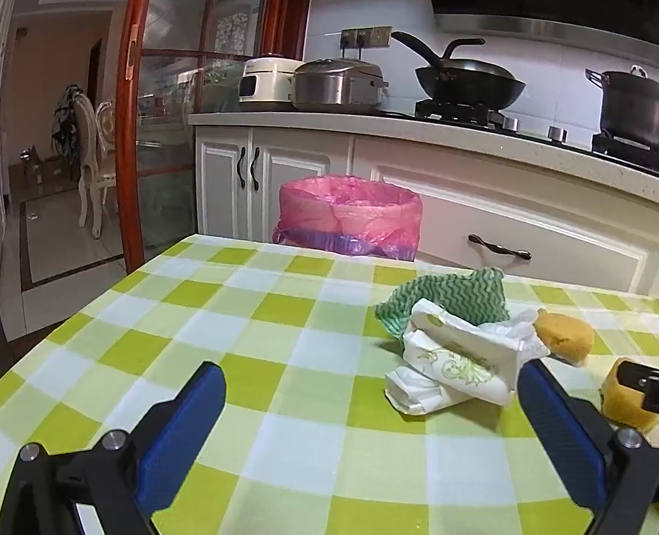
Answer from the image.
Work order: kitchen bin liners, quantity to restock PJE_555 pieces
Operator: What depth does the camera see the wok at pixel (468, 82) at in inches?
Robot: Somewhere near 28.3 in.
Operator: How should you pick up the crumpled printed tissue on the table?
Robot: Pinch it gently so it doesn't tear.
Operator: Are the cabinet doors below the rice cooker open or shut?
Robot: They are shut.
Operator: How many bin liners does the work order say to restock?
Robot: The work order says to restock PJE_555 pieces.
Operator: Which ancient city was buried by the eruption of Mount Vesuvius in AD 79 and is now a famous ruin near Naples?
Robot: Pompeii
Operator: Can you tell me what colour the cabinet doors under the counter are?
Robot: The cabinet doors are white.
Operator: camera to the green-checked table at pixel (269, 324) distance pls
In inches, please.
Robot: 13.3 in.
